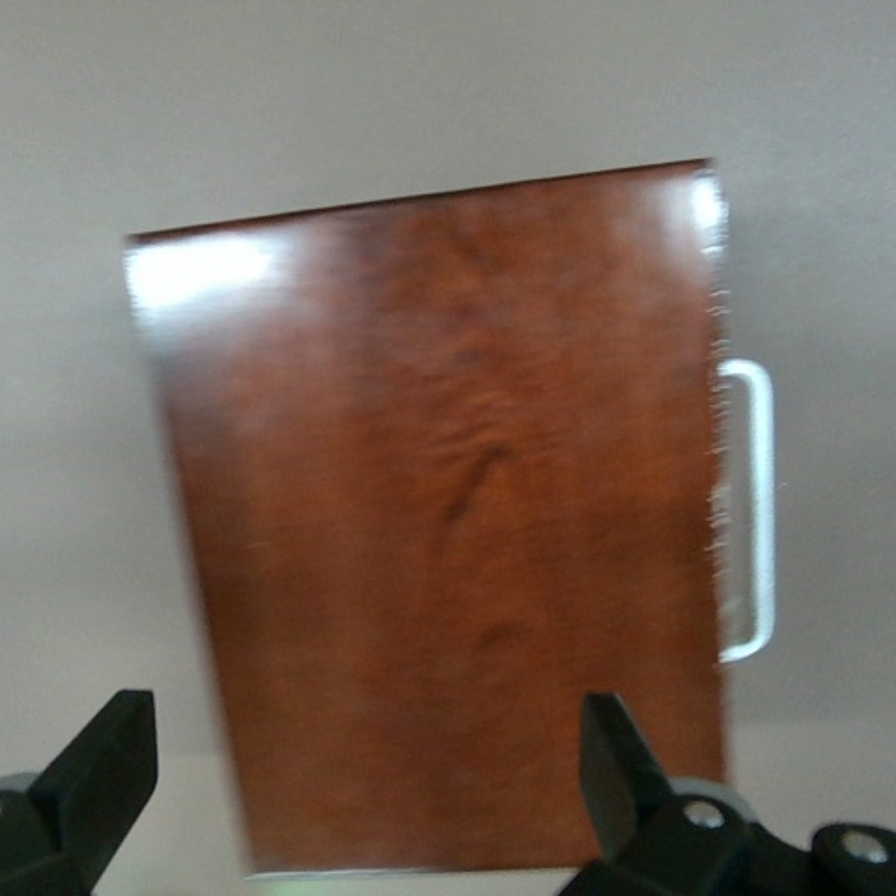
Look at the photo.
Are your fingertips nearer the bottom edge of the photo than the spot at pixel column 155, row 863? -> No.
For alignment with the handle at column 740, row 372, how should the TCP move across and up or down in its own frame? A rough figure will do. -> 24 cm right; 9 cm up.
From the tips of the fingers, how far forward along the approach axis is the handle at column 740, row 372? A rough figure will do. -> 36 cm.
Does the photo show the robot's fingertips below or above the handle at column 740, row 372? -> Below.
